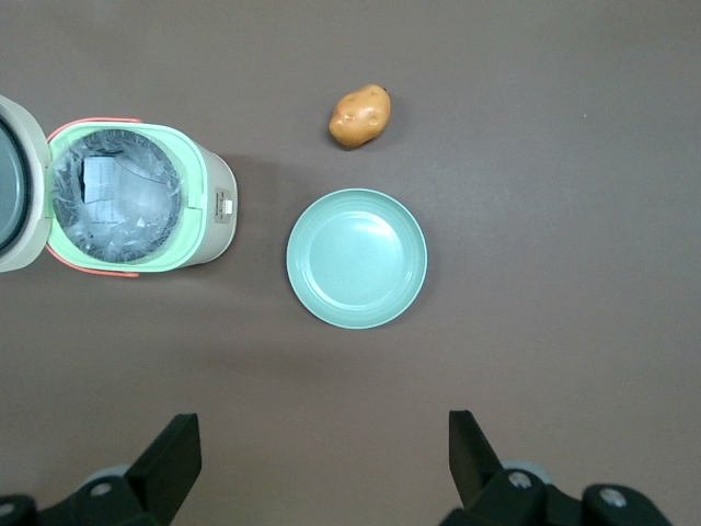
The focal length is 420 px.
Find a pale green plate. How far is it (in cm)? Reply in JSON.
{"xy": [356, 247], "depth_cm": 61.1}
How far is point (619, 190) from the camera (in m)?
0.602
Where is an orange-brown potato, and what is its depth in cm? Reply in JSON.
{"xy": [362, 114], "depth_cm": 55.3}
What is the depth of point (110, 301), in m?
0.636
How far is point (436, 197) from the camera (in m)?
0.611
